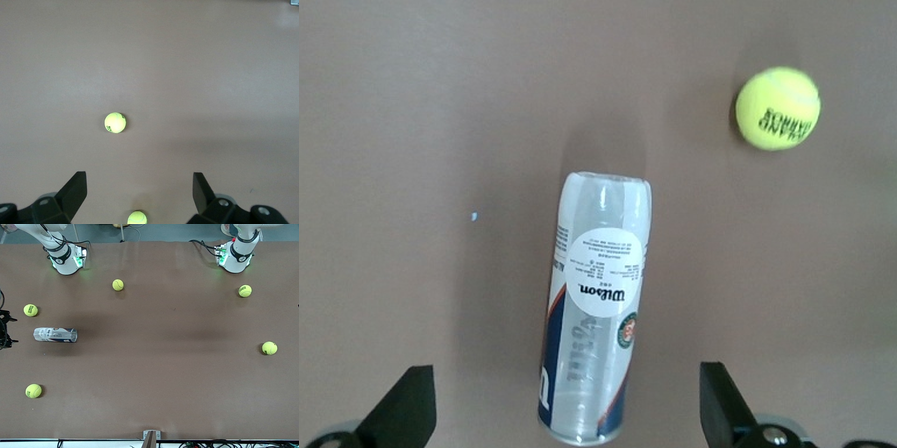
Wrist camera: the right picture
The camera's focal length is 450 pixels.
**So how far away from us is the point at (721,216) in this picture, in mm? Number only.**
431

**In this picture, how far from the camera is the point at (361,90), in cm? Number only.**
33.4

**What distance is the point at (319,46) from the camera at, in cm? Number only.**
32.1

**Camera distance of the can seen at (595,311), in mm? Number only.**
345

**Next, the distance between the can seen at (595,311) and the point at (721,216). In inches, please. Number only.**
6.5

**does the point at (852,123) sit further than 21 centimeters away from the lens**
Yes.

